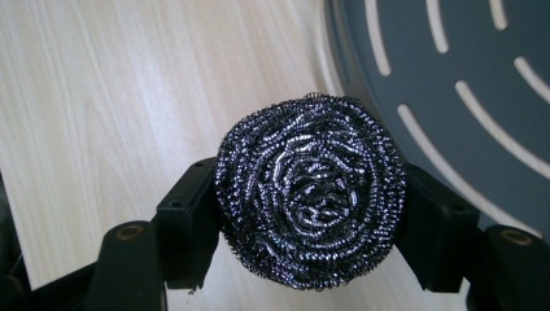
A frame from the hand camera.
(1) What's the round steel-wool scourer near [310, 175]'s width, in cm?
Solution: That'd be about 4.6cm.
